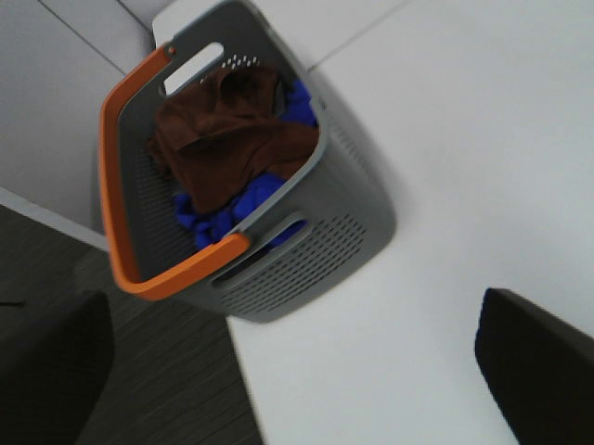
What forward distance along the tool axis separates the fingertips from the grey basket near [357, 209]?
A: 32.0 cm
B: 18.8 cm
Answer: A
Looking at the image, does the grey basket near [357, 209] sit to the right of the end effector?
A: Yes
B: No
Answer: A
